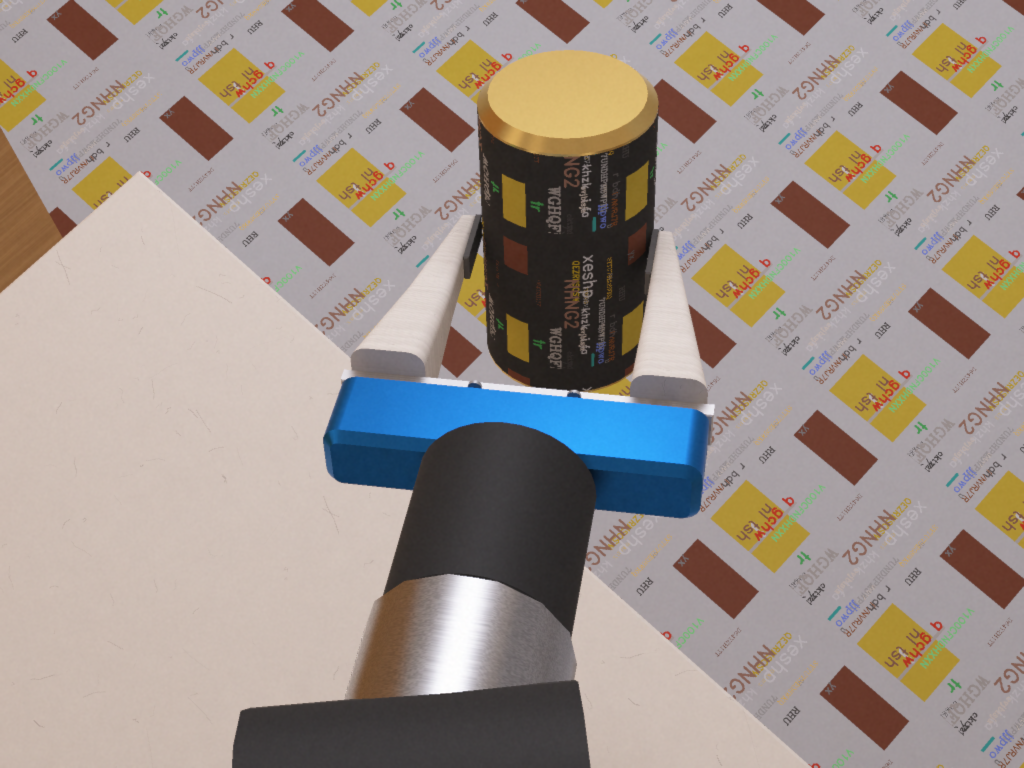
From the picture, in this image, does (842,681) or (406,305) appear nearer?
(406,305)

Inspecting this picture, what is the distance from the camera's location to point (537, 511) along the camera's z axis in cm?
52.6

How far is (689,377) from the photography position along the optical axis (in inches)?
22.83

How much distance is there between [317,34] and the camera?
6.122ft

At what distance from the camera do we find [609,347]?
673 mm

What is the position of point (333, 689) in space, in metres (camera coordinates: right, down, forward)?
(-0.090, 0.155, 0.881)

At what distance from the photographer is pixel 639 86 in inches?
24.86

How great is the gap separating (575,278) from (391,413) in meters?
0.105

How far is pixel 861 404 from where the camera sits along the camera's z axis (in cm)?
170.4

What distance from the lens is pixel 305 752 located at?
444 millimetres

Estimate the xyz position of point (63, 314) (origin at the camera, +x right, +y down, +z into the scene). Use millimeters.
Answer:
(-247, -38, 959)

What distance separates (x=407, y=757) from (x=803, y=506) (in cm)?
126.2

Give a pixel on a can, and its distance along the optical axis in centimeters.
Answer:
[566, 216], 62.6 centimeters

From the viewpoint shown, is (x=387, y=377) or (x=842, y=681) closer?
(x=387, y=377)

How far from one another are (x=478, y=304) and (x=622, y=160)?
1.133 meters

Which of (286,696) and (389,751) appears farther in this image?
(286,696)

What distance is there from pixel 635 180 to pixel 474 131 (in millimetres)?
1210

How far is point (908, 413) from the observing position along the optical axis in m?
1.700
